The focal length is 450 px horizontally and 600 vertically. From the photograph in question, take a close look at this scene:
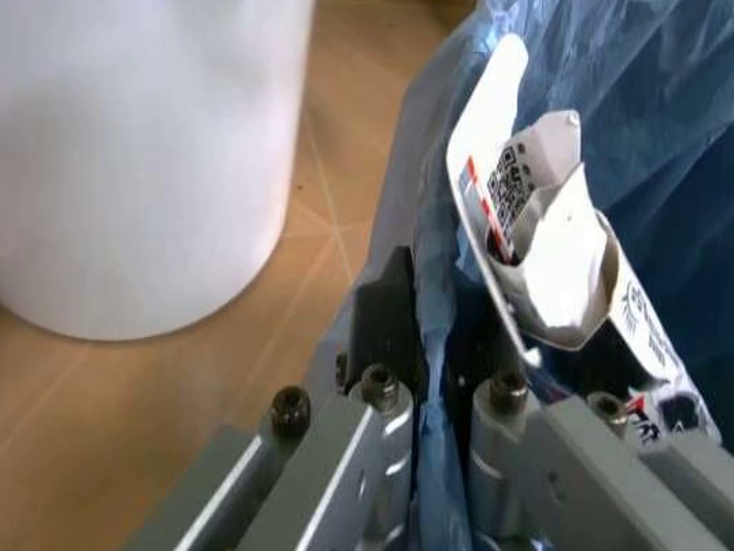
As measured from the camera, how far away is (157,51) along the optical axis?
0.260 metres

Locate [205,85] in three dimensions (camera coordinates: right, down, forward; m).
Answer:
(-0.104, -0.092, 0.288)

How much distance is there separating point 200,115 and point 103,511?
0.860ft

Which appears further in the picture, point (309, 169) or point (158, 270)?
point (309, 169)

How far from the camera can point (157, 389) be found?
0.425 metres

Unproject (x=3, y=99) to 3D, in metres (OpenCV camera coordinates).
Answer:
(-0.216, -0.079, 0.267)

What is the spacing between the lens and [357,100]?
0.688 metres

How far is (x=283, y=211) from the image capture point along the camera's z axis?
18.91 inches

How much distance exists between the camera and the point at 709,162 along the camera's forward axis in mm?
174

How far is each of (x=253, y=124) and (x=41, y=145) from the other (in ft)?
0.442

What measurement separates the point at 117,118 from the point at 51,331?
0.234 metres

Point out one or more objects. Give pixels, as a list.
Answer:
- printed wrapper (550, 236)

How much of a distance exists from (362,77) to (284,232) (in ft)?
0.930

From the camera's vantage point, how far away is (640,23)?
154mm

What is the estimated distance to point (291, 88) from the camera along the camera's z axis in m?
0.353

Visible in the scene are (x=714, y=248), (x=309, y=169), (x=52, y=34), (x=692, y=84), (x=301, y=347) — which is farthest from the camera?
(x=309, y=169)

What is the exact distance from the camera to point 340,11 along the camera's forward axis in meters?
0.787

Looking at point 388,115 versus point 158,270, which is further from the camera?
point 388,115
